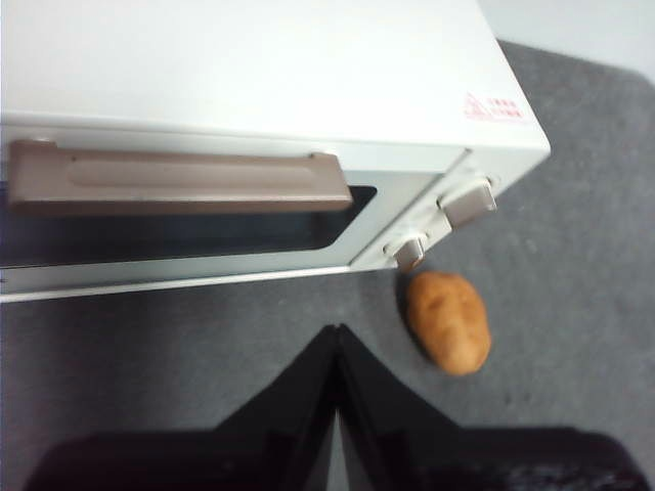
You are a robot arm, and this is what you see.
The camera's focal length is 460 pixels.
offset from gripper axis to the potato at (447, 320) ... 95 millimeters right / 128 millimeters down
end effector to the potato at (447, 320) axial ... 244 millimeters
